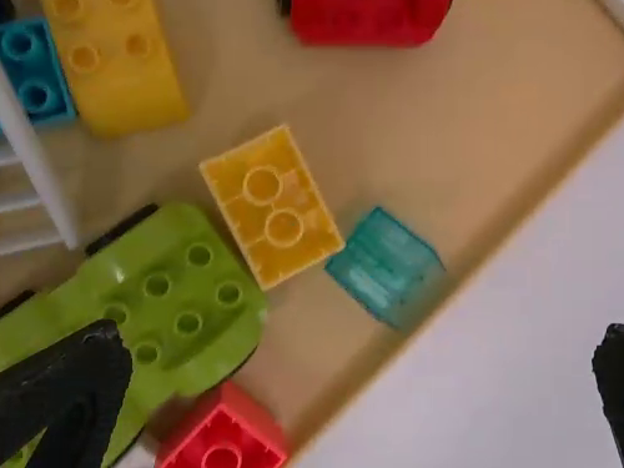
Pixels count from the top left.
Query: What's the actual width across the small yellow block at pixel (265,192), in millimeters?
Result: 32 mm.
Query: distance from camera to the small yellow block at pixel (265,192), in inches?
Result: 6.5 in.
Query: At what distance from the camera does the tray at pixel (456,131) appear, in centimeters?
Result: 20.3 cm.
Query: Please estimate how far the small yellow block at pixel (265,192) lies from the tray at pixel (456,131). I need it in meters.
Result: 0.085 m.
